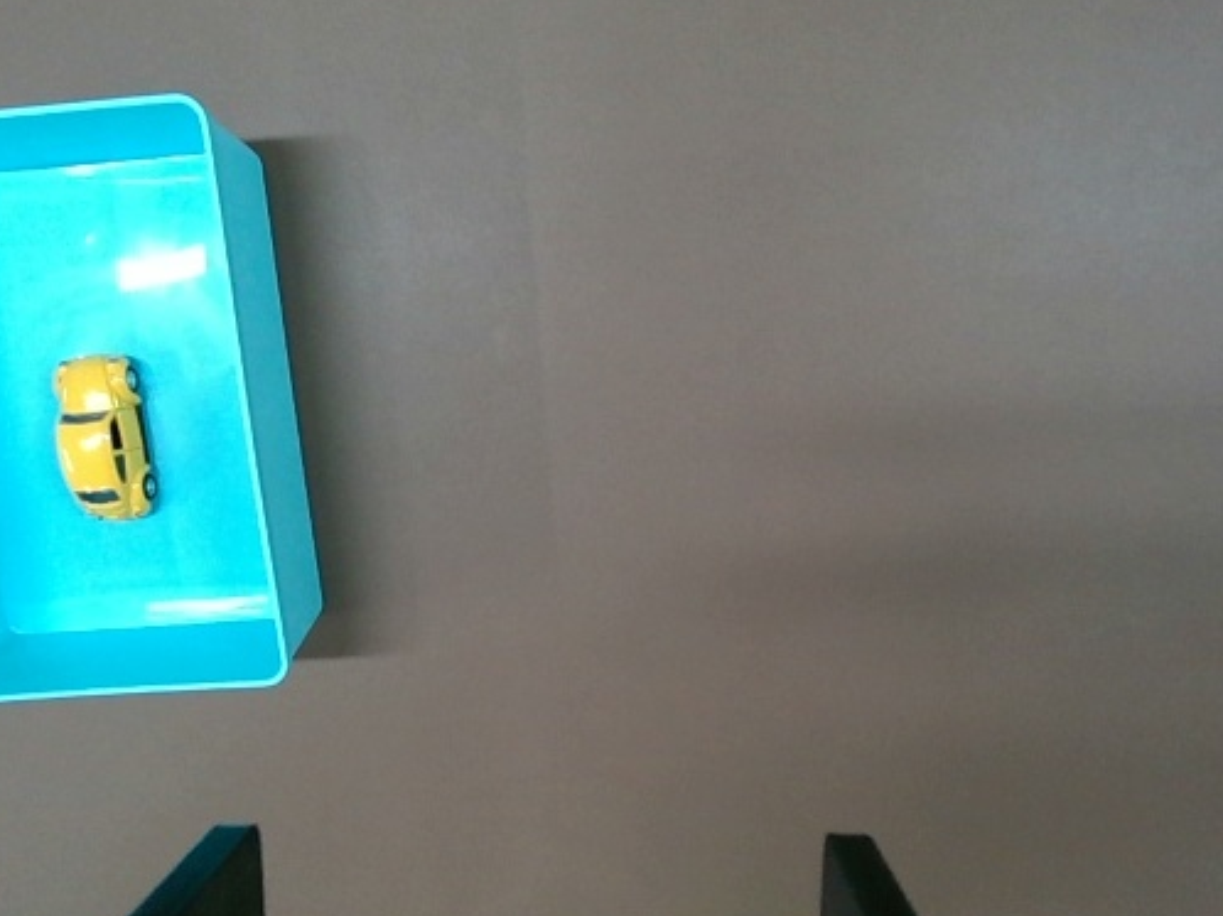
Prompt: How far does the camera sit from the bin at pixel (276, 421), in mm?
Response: 572 mm

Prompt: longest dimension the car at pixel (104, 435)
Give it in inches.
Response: 4.0 in

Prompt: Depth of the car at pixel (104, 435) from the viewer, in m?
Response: 0.581 m

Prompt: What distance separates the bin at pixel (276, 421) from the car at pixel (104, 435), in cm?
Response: 11.0 cm

